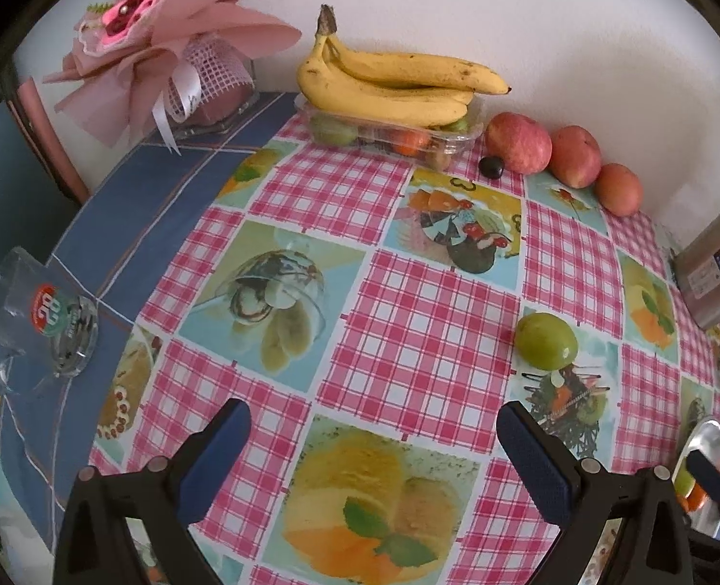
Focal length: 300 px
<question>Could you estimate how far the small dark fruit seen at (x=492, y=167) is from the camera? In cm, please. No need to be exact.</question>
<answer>27 cm</answer>
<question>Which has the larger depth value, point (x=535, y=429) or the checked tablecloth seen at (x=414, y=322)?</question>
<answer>the checked tablecloth seen at (x=414, y=322)</answer>
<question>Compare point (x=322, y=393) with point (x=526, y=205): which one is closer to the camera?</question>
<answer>point (x=322, y=393)</answer>
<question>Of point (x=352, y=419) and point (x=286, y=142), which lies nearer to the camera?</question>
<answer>point (x=352, y=419)</answer>
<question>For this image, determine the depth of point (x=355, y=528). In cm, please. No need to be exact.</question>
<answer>14 cm</answer>
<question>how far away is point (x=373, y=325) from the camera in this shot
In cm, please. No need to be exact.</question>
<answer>20 cm</answer>
